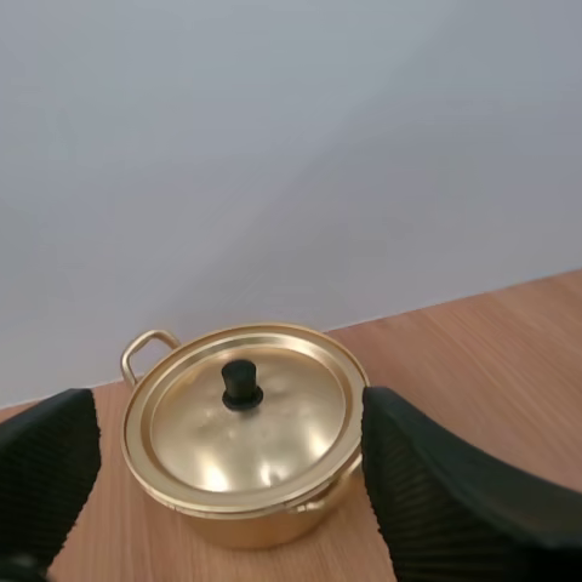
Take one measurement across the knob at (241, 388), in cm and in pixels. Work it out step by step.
True size ≈ 3.3 cm
Opposite edges: (240, 359), (243, 410)
Apparent size = √((243 − 240)² + (410 − 359)²) = 51 px
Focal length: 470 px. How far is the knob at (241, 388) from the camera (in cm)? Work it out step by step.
Distance from the camera = focal length × true size ÷ apparent size = 470 × 3.3 ÷ 51 = 30.4 cm
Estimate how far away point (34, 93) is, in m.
0.328
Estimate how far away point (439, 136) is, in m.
0.422
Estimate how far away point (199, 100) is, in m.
0.358
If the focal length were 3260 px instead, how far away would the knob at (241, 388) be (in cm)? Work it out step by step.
Distance from the camera = focal length × true size ÷ apparent size = 3260 × 3.3 ÷ 51 = 210.9 cm
